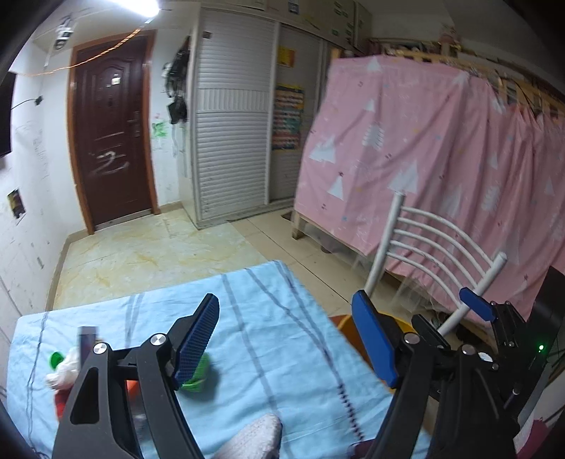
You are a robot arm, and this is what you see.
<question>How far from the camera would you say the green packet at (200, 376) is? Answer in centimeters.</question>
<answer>Approximately 18.4cm.</answer>
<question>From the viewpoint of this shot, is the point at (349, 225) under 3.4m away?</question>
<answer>yes</answer>
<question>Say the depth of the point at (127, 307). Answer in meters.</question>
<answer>The camera is 0.260m from the point at (127, 307).</answer>
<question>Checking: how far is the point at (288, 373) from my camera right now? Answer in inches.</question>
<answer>8.6in from the camera.</answer>
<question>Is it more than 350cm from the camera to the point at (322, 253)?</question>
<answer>no</answer>
